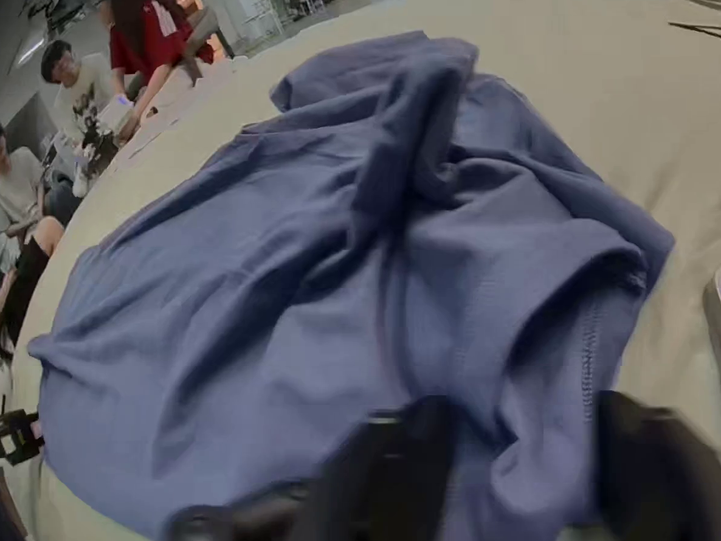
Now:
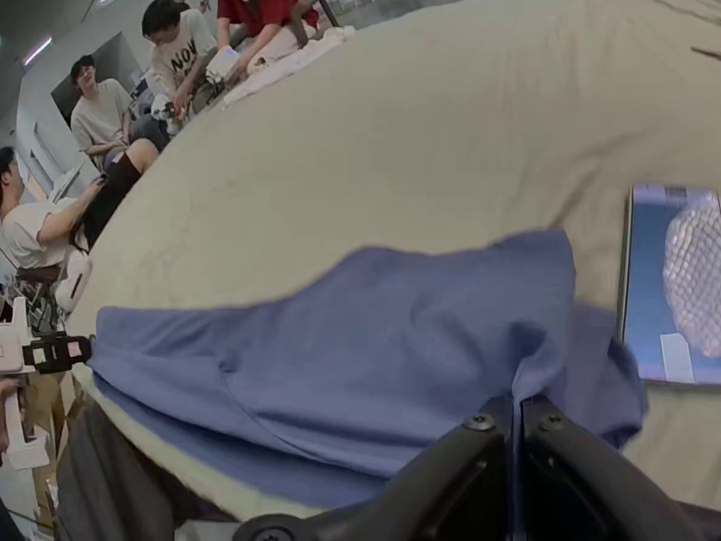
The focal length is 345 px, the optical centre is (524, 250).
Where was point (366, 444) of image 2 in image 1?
out of view
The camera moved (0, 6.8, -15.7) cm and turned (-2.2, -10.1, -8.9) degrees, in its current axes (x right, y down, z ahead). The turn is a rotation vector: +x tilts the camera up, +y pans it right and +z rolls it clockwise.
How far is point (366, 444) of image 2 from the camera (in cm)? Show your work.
Same point in image 1: out of view, so can't triangulate
Depth ≈ 14.6 cm
